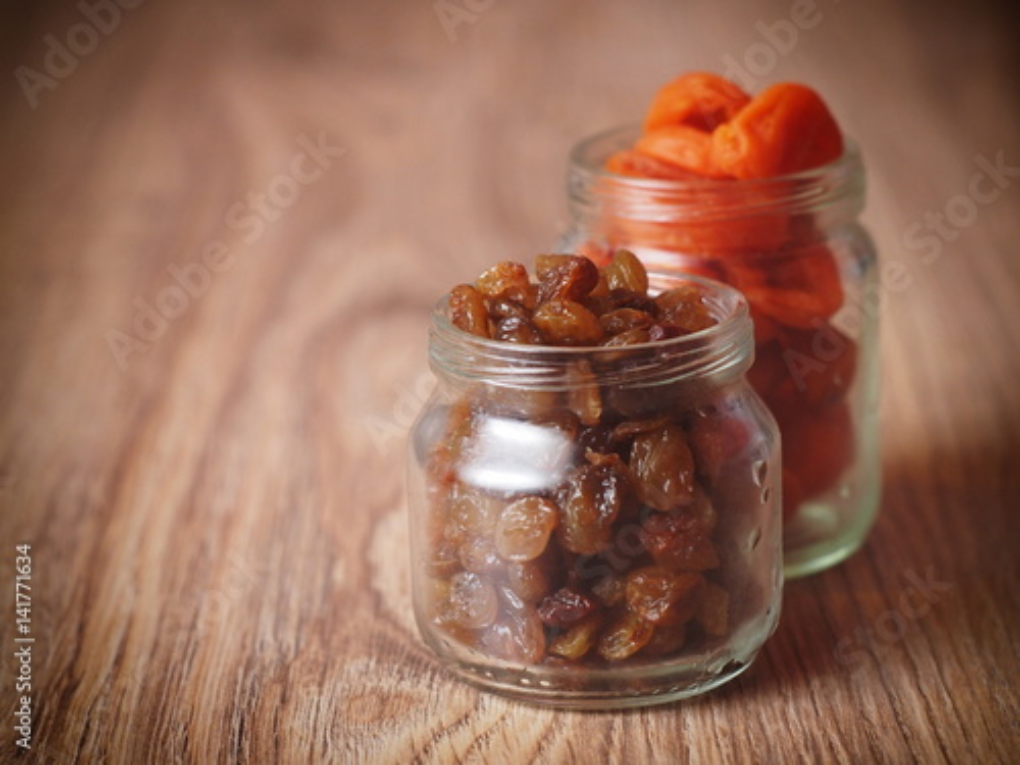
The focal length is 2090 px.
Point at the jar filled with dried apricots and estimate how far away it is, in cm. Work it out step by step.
Pixel: (772, 253)
Edges: (678, 82), (870, 527)
Size in pixels = √((870 - 678)² + (527 - 82)²) = 485 px
Physical size ≈ 9.0 cm
Distance from the camera = focal length · physical size / size in pixels = 2090 · 9.0 / 485 = 38.8 cm
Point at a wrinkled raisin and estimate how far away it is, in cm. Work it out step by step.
Pixel: (664, 468)
Edges: (657, 431), (670, 508)
Size in pixels = √((670 - 657)² + (508 - 431)²) = 78 px
Physical size ≈ 1.2 cm
Distance from the camera = focal length · physical size / size in pixels = 2090 · 1.2 / 78 = 32.2 cm
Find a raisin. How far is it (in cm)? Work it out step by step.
Pixel: (590, 508)
Edges: (576, 551), (604, 466)
Size in pixels = √((604 - 576)² + (551 - 466)²) = 89 px
Physical size ≈ 1.4 cm
Distance from the camera = focal length · physical size / size in pixels = 2090 · 1.4 / 89 = 32.9 cm
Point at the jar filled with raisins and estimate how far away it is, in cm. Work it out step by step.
Pixel: (596, 490)
Edges: (580, 258), (604, 706)
Size in pixels = √((604 - 580)² + (706 - 258)²) = 449 px
Physical size ≈ 7.3 cm
Distance from the camera = focal length · physical size / size in pixels = 2090 · 7.3 / 449 = 34.0 cm
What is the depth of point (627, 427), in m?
0.334
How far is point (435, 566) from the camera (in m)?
0.348
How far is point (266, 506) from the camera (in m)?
0.435
